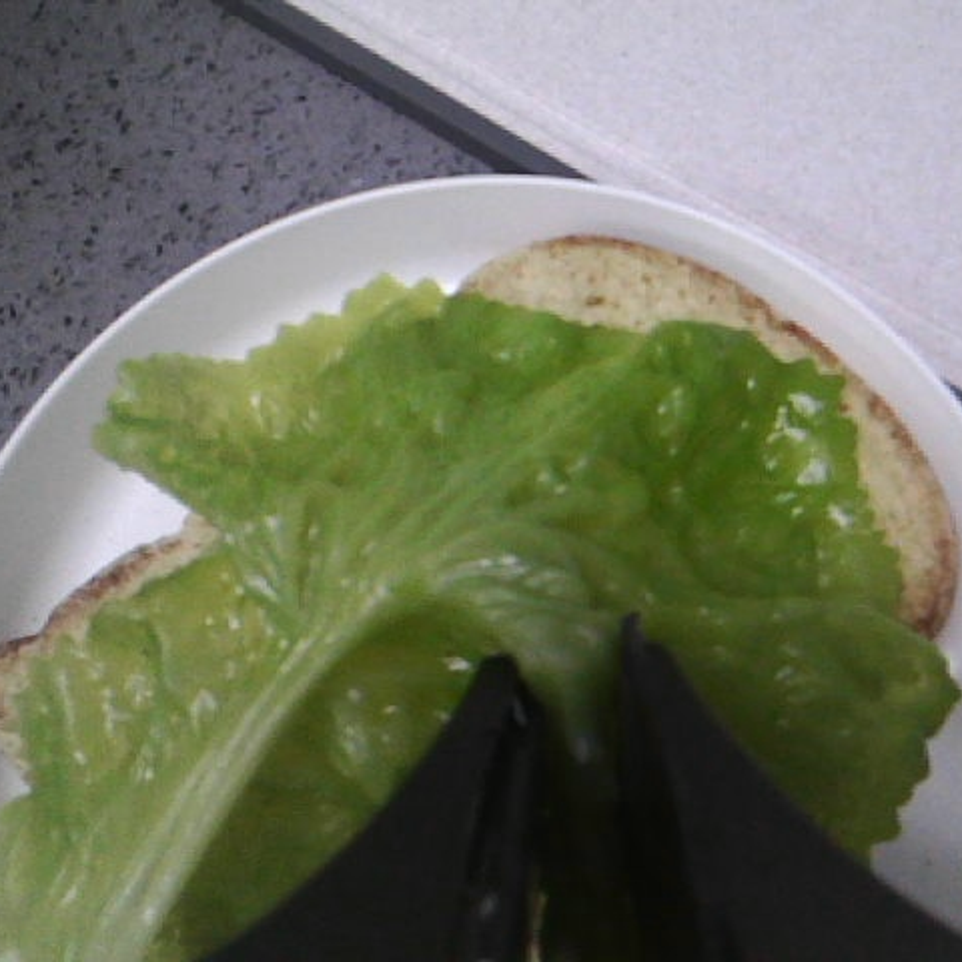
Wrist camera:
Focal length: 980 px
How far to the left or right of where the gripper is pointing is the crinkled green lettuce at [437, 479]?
Left by 1.9 centimeters
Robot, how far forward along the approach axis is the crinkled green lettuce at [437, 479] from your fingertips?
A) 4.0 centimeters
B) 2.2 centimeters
B)
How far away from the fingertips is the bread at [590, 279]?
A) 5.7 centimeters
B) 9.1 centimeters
B)
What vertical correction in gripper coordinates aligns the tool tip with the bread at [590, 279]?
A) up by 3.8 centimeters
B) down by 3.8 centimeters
A)
